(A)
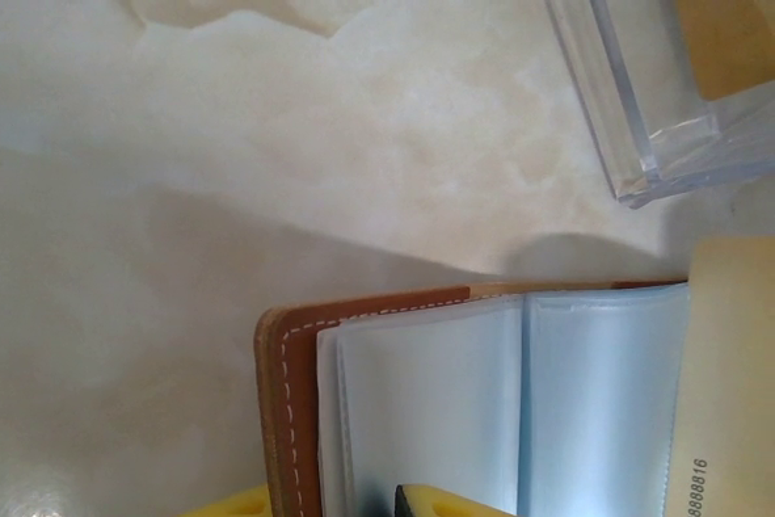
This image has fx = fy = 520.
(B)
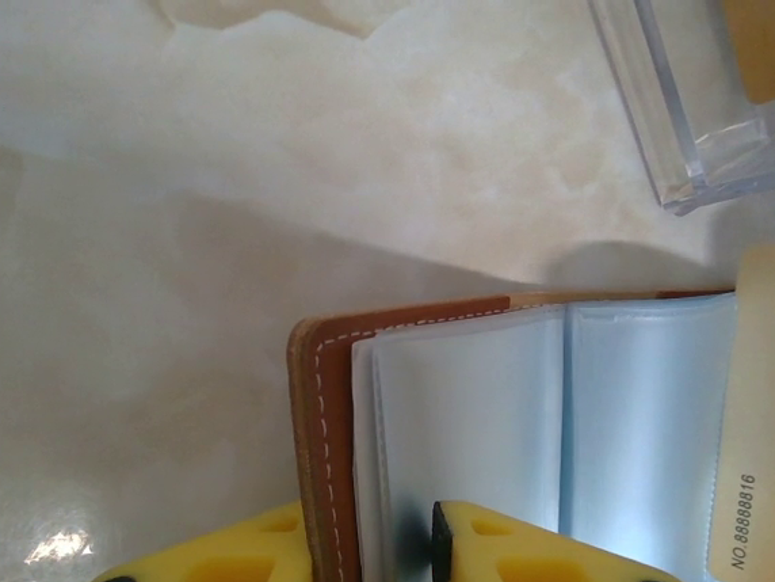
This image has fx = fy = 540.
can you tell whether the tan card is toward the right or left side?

right

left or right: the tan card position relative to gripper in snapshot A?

right

